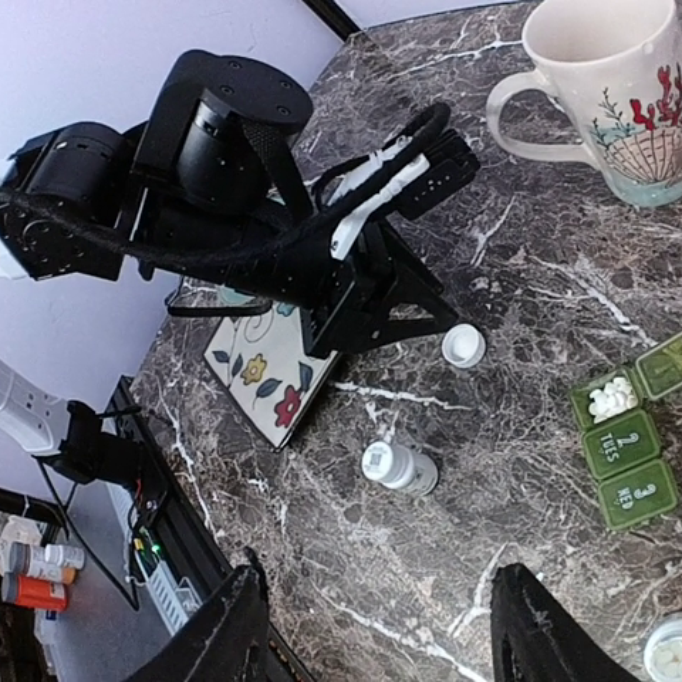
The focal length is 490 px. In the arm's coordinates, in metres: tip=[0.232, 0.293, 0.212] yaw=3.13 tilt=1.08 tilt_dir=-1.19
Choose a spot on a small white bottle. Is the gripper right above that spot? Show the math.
Small white bottle: at (401, 469)
Where the gripper would land: (589, 573)
Gap right in the picture: about -0.102 m
Gap up in the picture: about 0.075 m
Picture right, in the arm's axes = (cos(yaw), sin(yaw)) = (cos(3.13), sin(3.13)) = (-1.000, 0.012)
Picture up, in the arm's axes = (-sin(yaw), cos(yaw)) = (-0.012, -1.000)
Move = gap right * picture right + gap up * picture up = -0.102 * (-1.000, 0.012) + 0.075 * (-0.012, -1.000) = (0.101, -0.076) m
Target = tip + move = (0.232, 0.293) + (0.101, -0.076) = (0.333, 0.217) m
Distance to move = sqrt(0.101^2 + (-0.076)^2) = 0.126 m
Lined up (within 0.02 m)? 0.126 >= 0.02, so no
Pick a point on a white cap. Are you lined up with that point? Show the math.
White cap: at (465, 344)
Where the gripper would land: (589, 573)
Gap right in the picture: about -0.066 m
Gap up in the picture: about 0.166 m
Picture right, in the arm's axes = (cos(yaw), sin(yaw)) = (cos(3.13), sin(3.13)) = (-1.000, 0.012)
Picture up, in the arm's axes = (-sin(yaw), cos(yaw)) = (-0.012, -1.000)
Move = gap right * picture right + gap up * picture up = -0.066 * (-1.000, 0.012) + 0.166 * (-0.012, -1.000) = (0.064, -0.167) m
Target = tip + move = (0.232, 0.293) + (0.064, -0.167) = (0.296, 0.126) m
Distance to move = sqrt(0.064^2 + (-0.167)^2) = 0.179 m
Lined up (within 0.02 m)? 0.179 >= 0.02, so no
